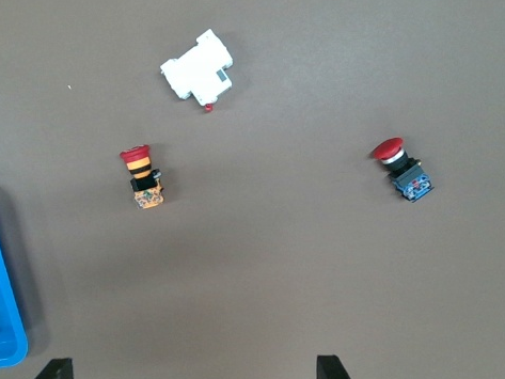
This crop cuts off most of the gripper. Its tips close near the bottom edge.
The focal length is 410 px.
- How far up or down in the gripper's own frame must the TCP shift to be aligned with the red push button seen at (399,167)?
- Move the gripper 7.7 centimetres up.
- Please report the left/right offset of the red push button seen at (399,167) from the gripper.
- 23.3 centimetres right, approximately.
